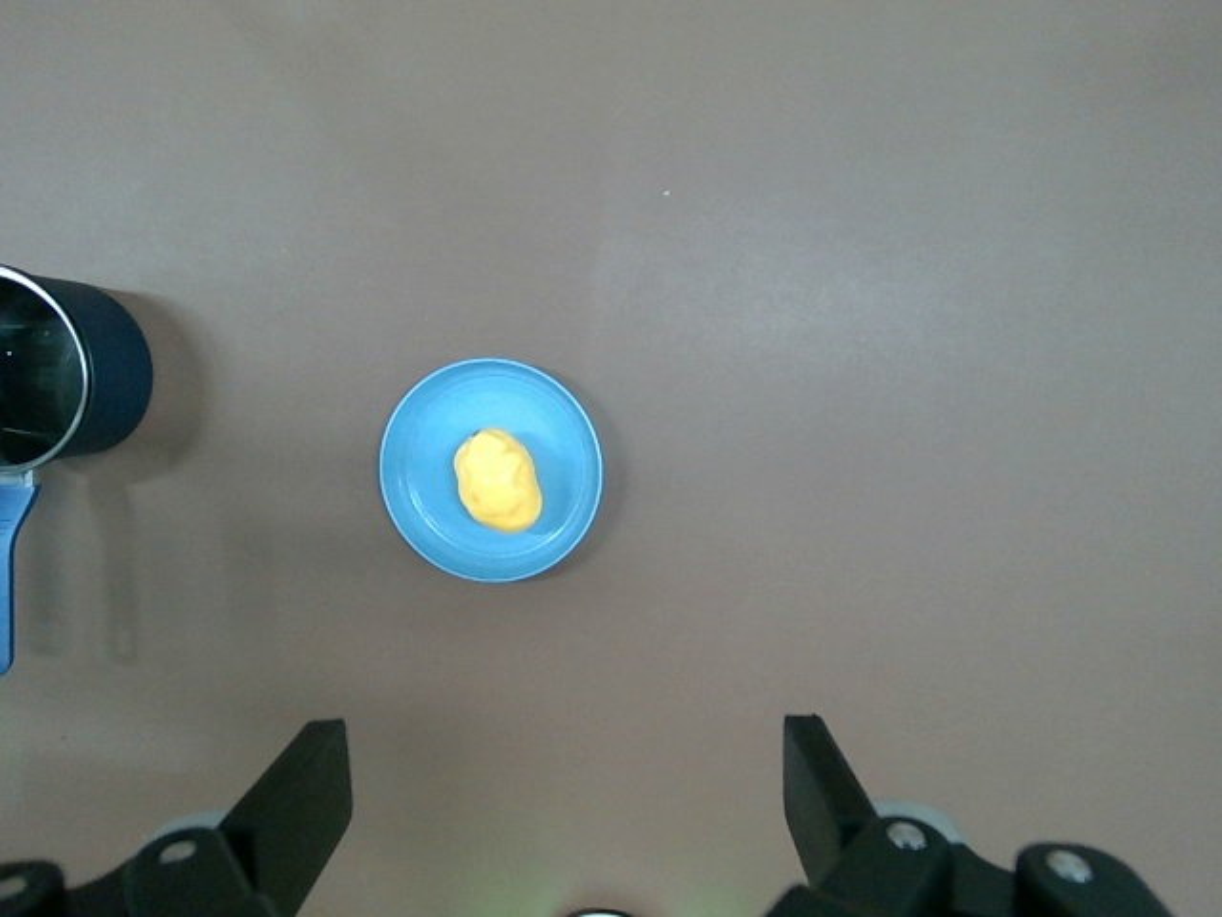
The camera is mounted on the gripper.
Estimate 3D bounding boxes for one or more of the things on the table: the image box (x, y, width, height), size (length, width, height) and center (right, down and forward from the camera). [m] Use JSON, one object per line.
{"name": "blue plate", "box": [380, 359, 223, 224], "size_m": [0.196, 0.193, 0.020], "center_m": [-0.105, 0.012, 0.663]}

